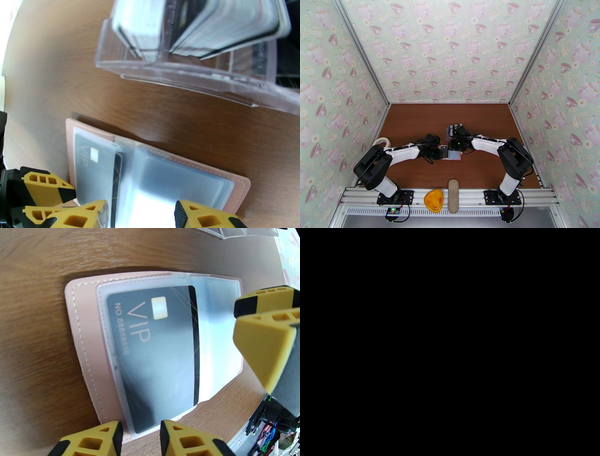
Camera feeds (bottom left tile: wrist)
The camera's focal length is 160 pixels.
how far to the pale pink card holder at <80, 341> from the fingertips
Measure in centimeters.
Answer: 6.3 centimeters.
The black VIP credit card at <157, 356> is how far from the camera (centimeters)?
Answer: 8.8 centimeters.
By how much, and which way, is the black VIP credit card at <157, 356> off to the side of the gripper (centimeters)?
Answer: Right: 0.5 centimeters.
